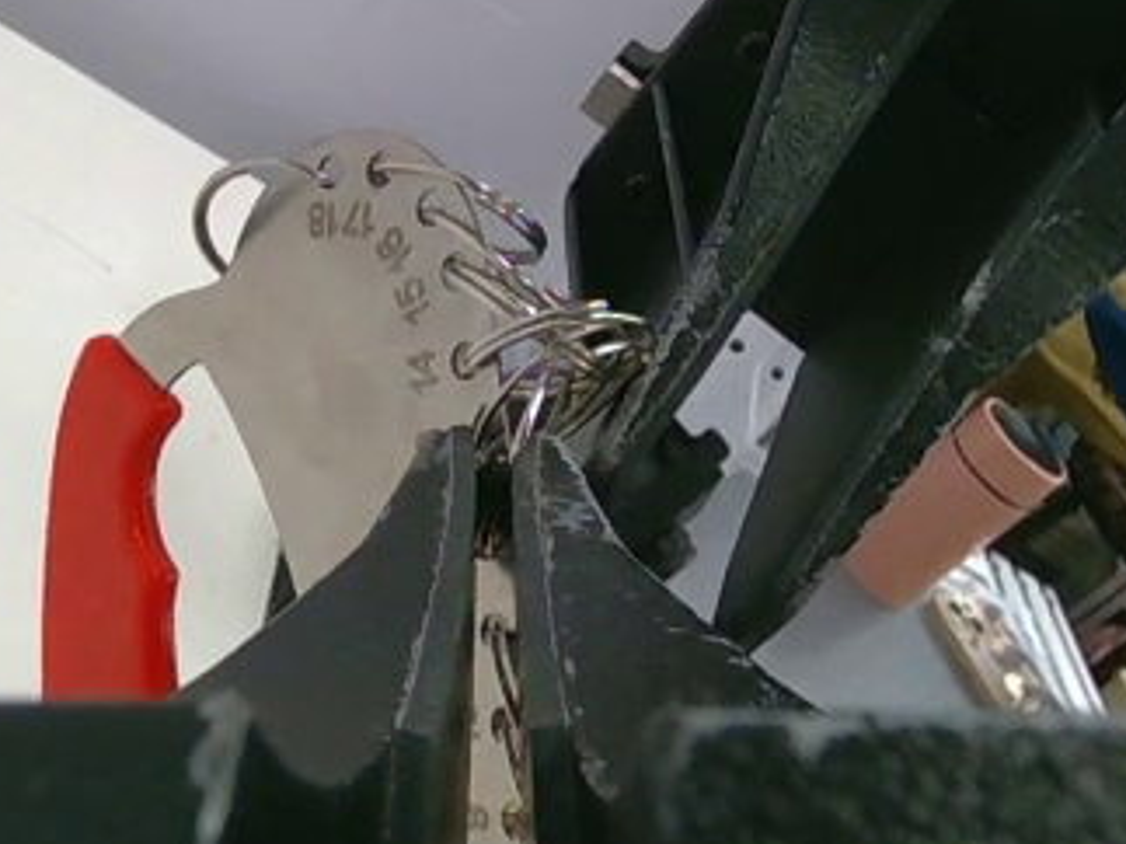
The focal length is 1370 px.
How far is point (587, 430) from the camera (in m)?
0.164
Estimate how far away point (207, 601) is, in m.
0.514
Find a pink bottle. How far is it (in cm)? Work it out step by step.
Pixel: (984, 472)
Opposite edges: (863, 588), (1032, 433)
Span in the image = √((1032 − 863)² + (588 − 433)²) = 229 px
Actual span ≈ 14.0 cm
Depth = focal length × actual span / span in the image = 1370 × 14.0 / 229 = 83.8 cm
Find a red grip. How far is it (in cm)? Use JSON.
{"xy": [109, 577], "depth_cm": 19.6}
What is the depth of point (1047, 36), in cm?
20.0
